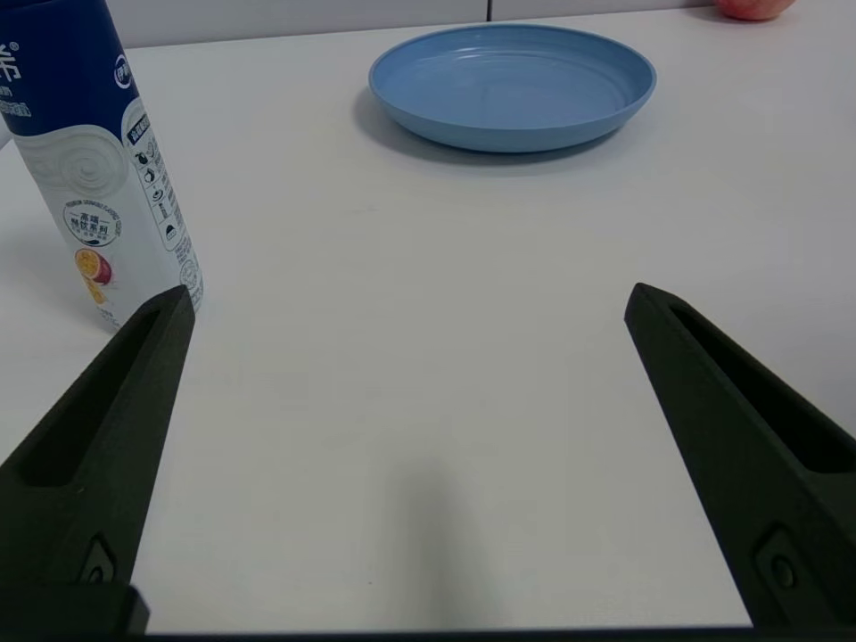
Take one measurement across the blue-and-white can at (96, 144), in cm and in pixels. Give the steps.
Real size ≈ 4.7 cm
Edges: (30, 172), (149, 123)
Size in pixels = sqrt((149 - 30)^2 + (172 - 123)^2) = 129 px
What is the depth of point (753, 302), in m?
0.257
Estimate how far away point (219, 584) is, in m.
0.180
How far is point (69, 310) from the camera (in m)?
0.287
